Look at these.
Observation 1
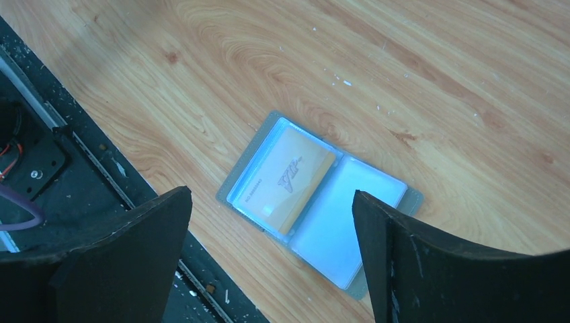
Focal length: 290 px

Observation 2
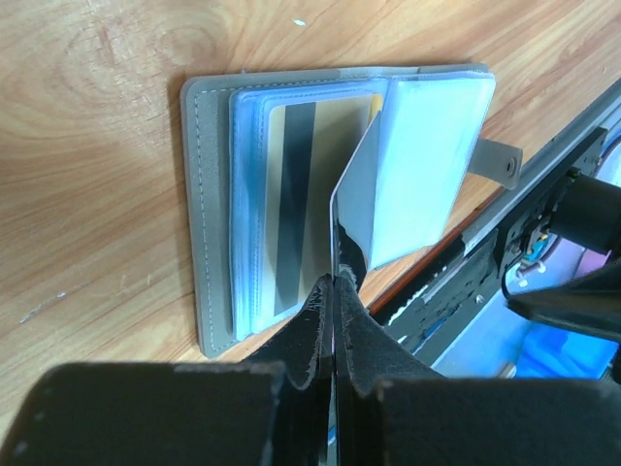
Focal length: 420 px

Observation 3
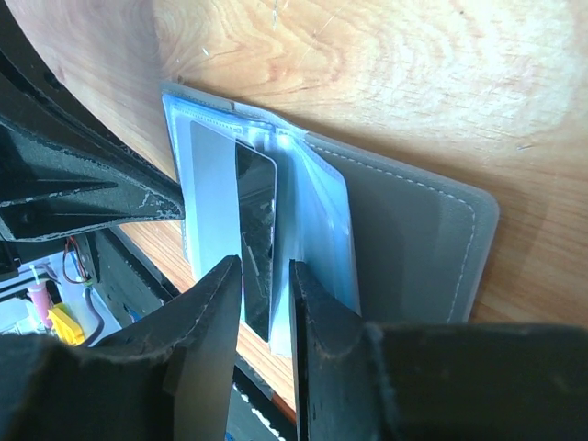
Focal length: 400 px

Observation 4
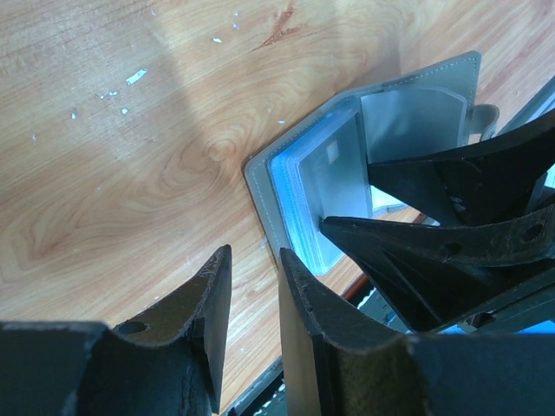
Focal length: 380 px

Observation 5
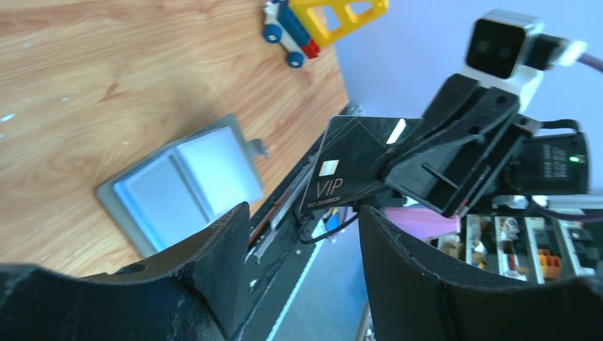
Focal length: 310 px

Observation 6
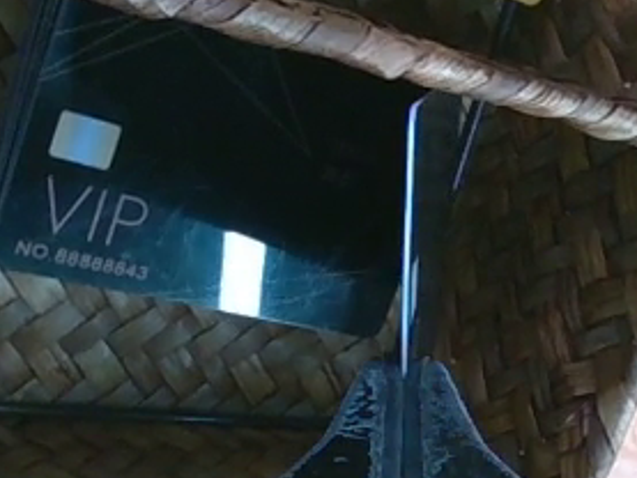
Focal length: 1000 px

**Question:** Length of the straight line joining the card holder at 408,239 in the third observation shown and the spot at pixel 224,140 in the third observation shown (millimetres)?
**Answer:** 81 millimetres

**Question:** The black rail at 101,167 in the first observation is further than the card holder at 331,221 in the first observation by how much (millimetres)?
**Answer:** 81 millimetres

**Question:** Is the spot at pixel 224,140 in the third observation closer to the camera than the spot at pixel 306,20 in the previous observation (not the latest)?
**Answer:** Yep

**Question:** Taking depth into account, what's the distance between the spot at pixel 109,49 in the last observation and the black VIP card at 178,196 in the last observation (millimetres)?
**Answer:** 29 millimetres

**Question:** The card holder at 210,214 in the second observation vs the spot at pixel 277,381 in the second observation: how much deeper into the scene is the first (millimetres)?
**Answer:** 101 millimetres

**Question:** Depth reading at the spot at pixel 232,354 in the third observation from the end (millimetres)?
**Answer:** 231 millimetres

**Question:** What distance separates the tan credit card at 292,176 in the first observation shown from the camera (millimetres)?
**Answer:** 263 millimetres

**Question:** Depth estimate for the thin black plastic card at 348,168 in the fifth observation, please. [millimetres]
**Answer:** 162 millimetres

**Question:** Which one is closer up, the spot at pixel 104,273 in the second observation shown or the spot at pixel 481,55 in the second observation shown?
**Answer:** The spot at pixel 104,273 in the second observation shown

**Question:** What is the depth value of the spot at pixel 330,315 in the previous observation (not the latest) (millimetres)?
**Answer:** 588 millimetres

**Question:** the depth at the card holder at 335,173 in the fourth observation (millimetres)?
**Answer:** 215 millimetres

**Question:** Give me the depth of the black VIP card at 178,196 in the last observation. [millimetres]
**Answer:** 189 millimetres

